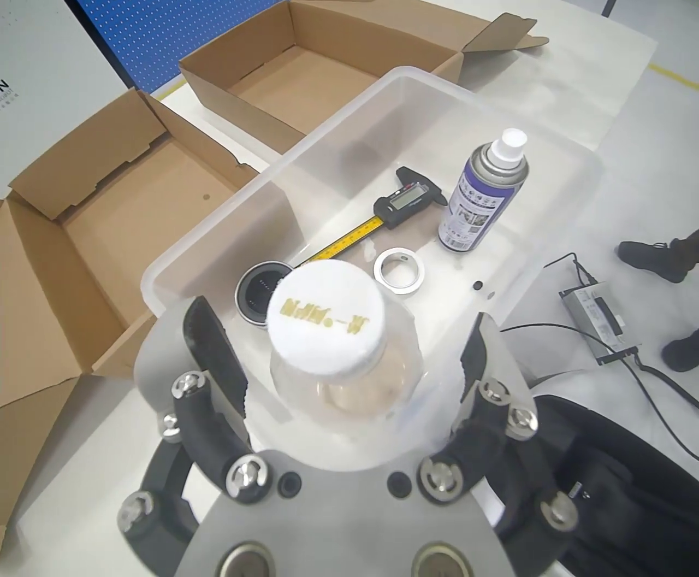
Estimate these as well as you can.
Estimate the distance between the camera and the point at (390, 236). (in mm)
279 millimetres
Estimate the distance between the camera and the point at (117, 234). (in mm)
318 millimetres
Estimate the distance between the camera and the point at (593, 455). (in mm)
565 millimetres
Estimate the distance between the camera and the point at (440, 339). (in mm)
237 millimetres
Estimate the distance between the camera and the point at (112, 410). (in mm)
242 millimetres
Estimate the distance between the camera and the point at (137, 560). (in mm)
194 millimetres
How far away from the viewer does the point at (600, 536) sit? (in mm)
470 millimetres
